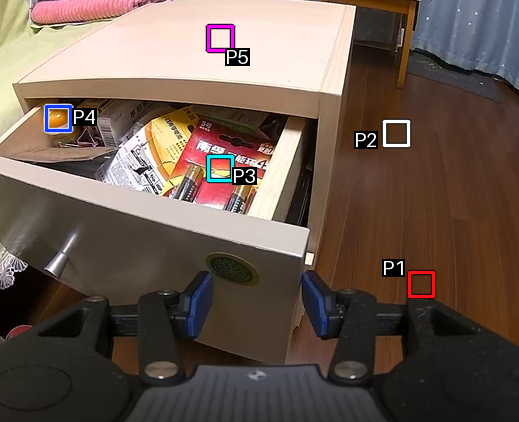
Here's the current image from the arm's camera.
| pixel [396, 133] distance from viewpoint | 0.967 metres |
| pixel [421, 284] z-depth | 0.611 metres |
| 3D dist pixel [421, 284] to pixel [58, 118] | 0.705 metres |
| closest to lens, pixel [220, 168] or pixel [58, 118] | Pixel [220, 168] |
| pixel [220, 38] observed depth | 0.306 metres |
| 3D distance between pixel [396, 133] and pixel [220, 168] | 0.884 metres |
